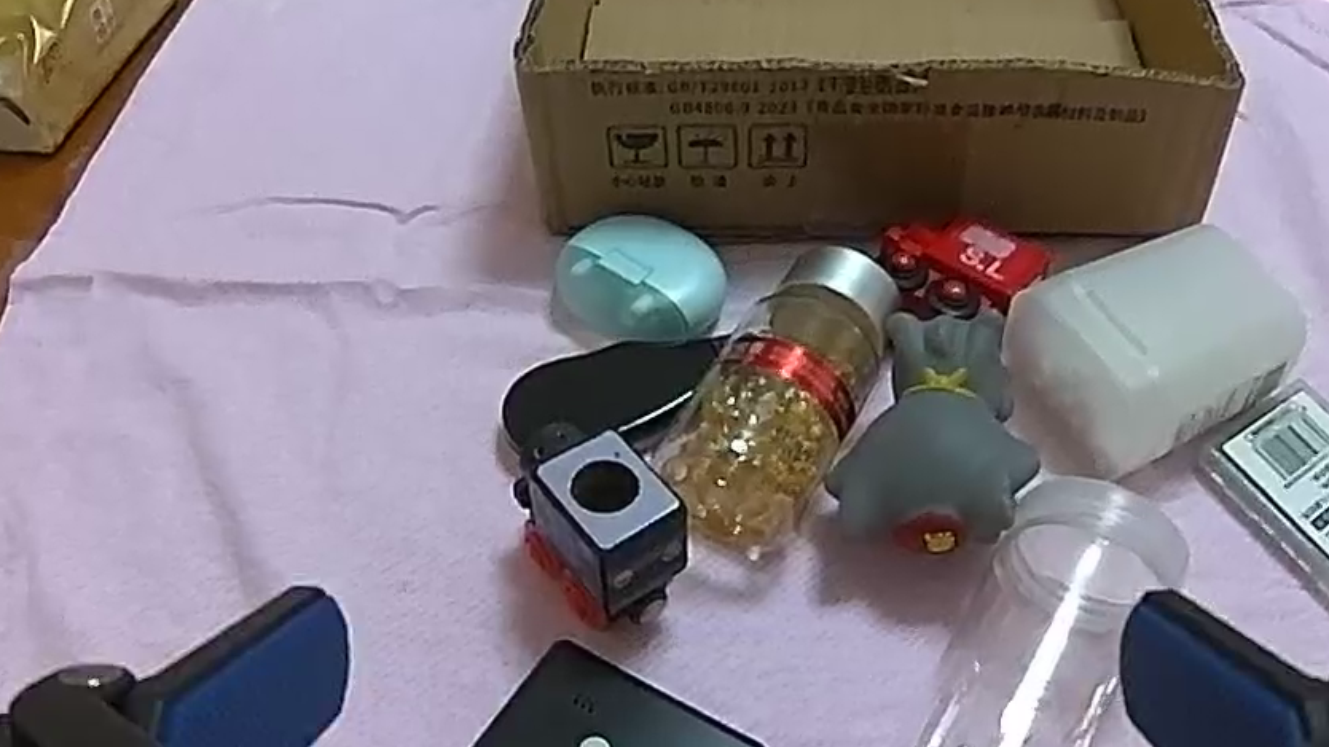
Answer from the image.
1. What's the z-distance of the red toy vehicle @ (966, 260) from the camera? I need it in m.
0.390 m
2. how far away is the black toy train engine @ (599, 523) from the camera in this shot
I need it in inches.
11.6 in
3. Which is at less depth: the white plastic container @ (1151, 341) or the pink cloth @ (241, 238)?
the white plastic container
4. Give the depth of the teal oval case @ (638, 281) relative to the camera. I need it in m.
0.391 m
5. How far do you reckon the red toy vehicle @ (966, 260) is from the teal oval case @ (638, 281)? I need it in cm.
10.9 cm
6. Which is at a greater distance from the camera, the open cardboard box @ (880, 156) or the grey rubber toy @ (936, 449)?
the open cardboard box
